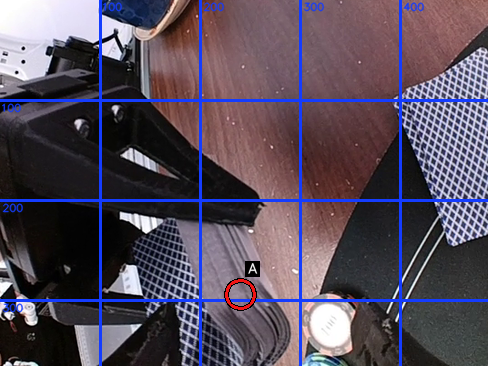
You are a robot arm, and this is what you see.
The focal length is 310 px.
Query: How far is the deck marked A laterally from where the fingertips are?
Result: 0.007 m left
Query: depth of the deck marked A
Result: approximately 0.070 m
